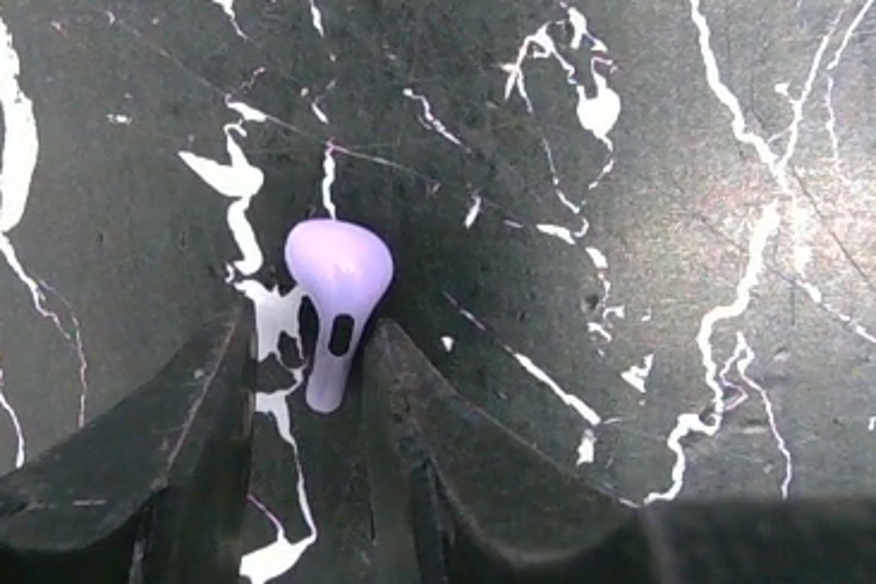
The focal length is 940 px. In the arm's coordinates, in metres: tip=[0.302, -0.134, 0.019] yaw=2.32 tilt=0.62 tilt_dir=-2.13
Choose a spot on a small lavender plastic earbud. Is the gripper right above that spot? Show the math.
Small lavender plastic earbud: pixel (338, 262)
Going straight down, the gripper lands at: (310, 320)
Offset right in the image ~ 0.005 m
Offset up in the image ~ 0.013 m
Image right, in the arm's axes = (cos(yaw), sin(yaw)) = (cos(2.32), sin(2.32)) = (-0.681, 0.732)
Image up, in the arm's axes = (-sin(yaw), cos(yaw)) = (-0.732, -0.681)
Move = offset right * image right + offset up * image up = 0.005 * (-0.681, 0.732) + 0.013 * (-0.732, -0.681) = (-0.013, -0.005) m
Goal = tip + move = (0.302, -0.134) + (-0.013, -0.005) = (0.289, -0.139) m
Distance to move = sqrt((-0.013)**2 + (-0.005)**2) = 0.014 m
Lined up (within 0.02 m)? 0.014 < 0.02, so yes
